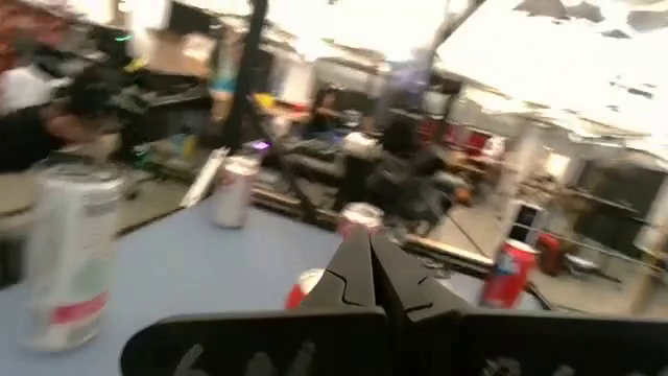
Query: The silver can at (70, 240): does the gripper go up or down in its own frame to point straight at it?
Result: down
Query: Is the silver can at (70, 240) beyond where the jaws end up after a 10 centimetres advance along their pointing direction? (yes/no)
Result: yes
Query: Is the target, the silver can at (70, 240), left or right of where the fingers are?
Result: left
